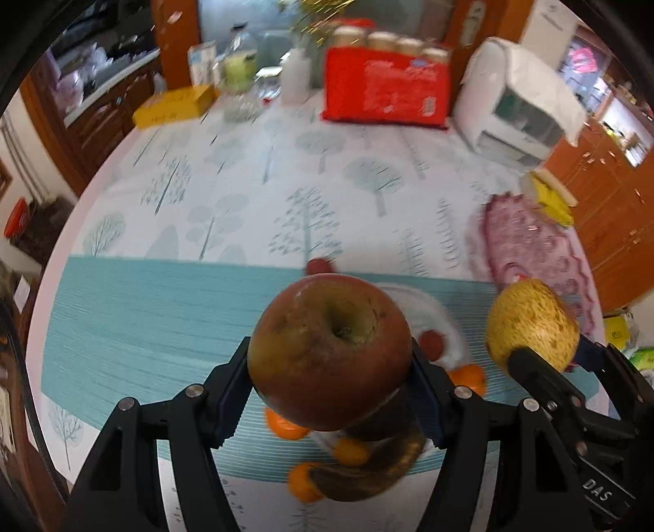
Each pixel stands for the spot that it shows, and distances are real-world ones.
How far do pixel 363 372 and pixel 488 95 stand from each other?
22.58 inches

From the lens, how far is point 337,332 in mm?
92

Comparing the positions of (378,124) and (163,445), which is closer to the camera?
(163,445)

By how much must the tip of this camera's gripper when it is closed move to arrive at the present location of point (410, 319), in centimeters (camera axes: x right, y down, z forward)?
(9.4, 1.2, 13.5)

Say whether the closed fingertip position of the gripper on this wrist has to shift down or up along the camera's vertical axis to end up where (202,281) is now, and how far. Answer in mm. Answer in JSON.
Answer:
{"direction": "up", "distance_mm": 31}

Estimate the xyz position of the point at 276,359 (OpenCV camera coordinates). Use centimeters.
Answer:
(-1.7, 2.8, 8.2)

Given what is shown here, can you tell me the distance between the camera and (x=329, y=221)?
30.9cm

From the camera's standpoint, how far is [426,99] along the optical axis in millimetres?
385

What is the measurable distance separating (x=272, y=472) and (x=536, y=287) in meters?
0.263

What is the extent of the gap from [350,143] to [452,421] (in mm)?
427

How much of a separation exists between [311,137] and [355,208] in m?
0.176

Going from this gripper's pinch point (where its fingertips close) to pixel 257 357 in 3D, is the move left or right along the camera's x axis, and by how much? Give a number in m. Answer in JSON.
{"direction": "left", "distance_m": 0.025}

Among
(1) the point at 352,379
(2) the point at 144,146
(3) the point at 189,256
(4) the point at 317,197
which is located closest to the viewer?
(1) the point at 352,379

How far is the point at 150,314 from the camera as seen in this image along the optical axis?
0.759ft

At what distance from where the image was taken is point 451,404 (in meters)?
0.073

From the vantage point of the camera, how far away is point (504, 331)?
0.119 meters

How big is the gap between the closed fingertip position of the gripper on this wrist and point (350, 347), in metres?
0.051

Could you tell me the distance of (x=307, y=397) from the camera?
0.077 m

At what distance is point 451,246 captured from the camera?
12.48 inches

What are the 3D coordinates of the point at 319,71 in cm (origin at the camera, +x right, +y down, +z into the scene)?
(-1.3, -49.2, 45.2)

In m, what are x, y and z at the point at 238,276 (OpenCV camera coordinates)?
(-0.096, -0.001, 0.264)

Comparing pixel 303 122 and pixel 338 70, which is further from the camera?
pixel 303 122

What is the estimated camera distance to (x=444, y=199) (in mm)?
358

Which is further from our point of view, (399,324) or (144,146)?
(144,146)

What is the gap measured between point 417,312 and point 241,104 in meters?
0.455

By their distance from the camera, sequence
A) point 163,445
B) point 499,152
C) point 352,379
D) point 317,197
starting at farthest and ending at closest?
point 499,152 → point 317,197 → point 163,445 → point 352,379

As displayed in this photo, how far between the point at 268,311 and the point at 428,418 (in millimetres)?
74
